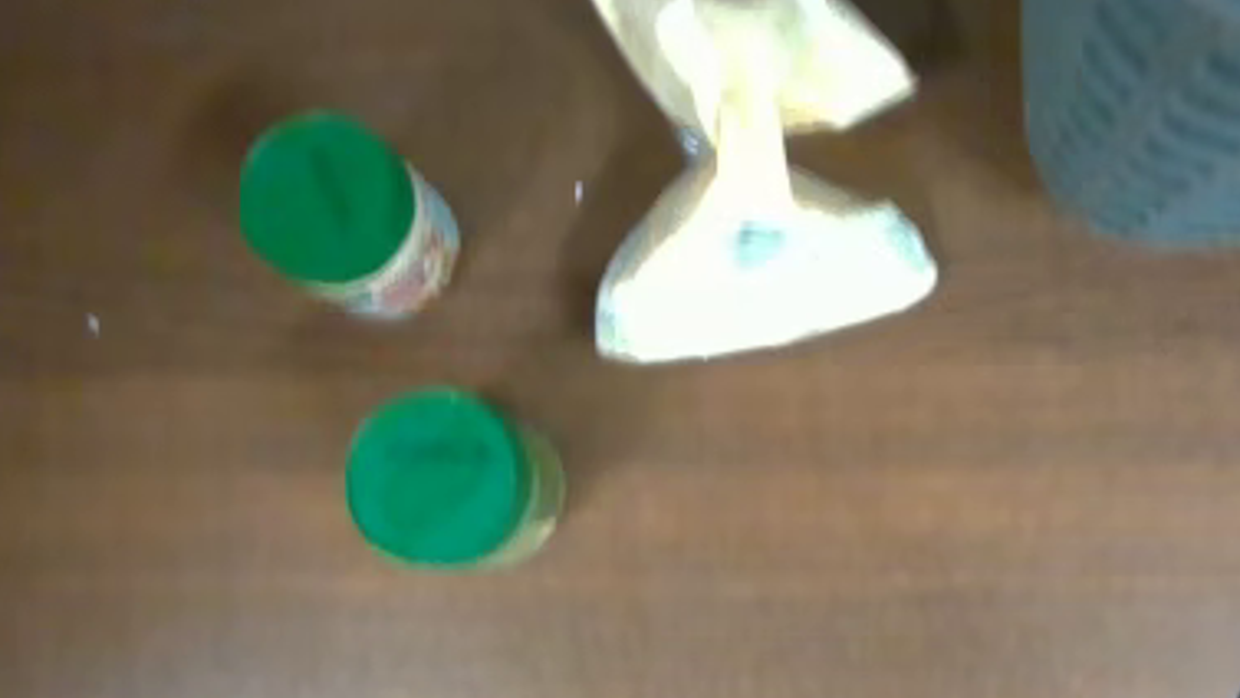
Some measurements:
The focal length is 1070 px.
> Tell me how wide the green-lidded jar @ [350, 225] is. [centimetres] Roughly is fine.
6 centimetres
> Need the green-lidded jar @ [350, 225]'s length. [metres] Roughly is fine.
0.10 metres
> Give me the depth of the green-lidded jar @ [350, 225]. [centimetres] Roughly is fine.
41 centimetres
